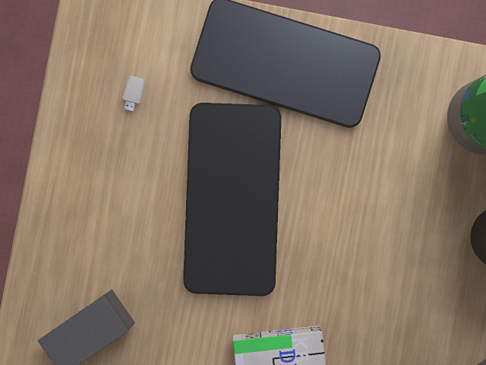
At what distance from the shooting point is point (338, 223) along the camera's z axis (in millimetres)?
667

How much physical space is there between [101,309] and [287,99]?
0.22m

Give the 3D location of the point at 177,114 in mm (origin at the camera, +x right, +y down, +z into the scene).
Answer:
(-53, -55, 668)

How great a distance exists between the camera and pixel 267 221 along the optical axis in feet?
2.16

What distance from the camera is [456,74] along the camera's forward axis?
66.9cm

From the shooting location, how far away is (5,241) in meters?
1.53

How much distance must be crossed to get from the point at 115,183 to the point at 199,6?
15.7 centimetres

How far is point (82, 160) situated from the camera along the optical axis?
668mm

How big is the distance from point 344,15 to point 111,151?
3.136 feet

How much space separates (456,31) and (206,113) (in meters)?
0.99

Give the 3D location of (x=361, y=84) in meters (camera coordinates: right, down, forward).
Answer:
(0.094, -0.078, 0.660)

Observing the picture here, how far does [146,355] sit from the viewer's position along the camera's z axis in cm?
66.6

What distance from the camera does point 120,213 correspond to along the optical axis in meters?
0.67

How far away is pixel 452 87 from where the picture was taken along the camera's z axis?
668 mm

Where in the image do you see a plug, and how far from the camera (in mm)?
[133, 92], 662 mm
